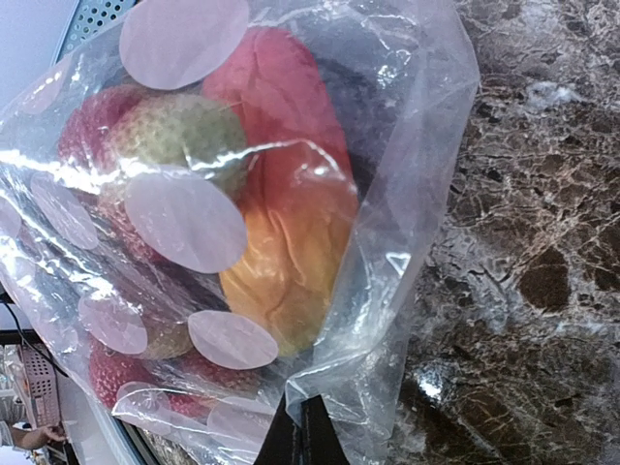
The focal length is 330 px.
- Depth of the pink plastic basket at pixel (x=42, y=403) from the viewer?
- around 59.6 cm
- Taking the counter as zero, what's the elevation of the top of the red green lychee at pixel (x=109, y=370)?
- around 6.7 cm
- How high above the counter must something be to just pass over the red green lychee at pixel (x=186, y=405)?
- around 4.3 cm
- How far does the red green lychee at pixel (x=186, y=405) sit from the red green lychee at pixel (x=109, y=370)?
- around 3.6 cm
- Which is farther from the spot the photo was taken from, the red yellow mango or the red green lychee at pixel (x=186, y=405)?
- the red green lychee
